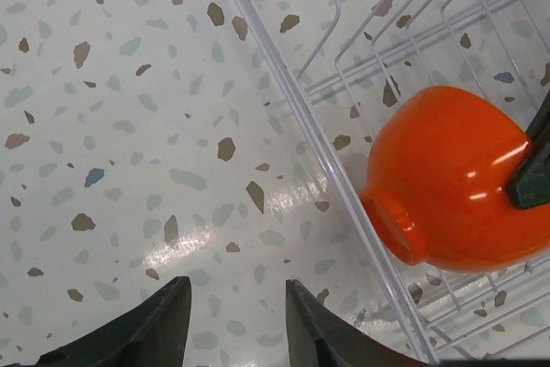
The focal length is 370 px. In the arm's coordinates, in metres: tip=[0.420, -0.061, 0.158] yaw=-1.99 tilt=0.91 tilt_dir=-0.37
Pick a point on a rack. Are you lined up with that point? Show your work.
Rack: at (432, 26)
Going straight down, the gripper lands at: (254, 268)
Offset right in the image ≈ 0.143 m
Offset up in the image ≈ 0.196 m
Image right, in the arm's axes = (cos(yaw), sin(yaw)) = (cos(-1.99), sin(-1.99)) = (-0.407, -0.913)
Image up, in the arm's axes = (-sin(yaw), cos(yaw)) = (0.913, -0.407)
Move = offset right · image right + offset up · image up = 0.143 · (-0.407, -0.913) + 0.196 · (0.913, -0.407) = (0.121, -0.210) m
Target = tip + move = (0.420, -0.061) + (0.121, -0.210) = (0.541, -0.271) m
Distance to move = √(0.121² + (-0.210)²) = 0.242 m
Lined up (within 0.02 m)? 0.242 ≥ 0.02, so no
